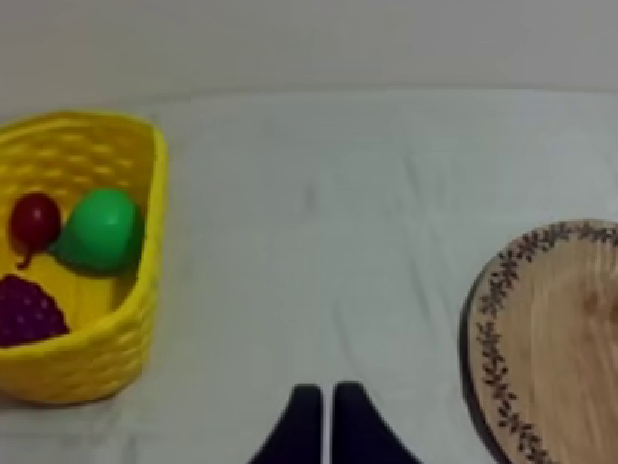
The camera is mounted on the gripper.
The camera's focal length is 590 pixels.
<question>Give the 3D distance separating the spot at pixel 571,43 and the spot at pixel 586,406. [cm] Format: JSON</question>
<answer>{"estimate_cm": 43.0}</answer>
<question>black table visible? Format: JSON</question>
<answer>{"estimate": false}</answer>
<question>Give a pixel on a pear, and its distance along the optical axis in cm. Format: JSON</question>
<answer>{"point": [103, 230], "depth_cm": 44.1}</answer>
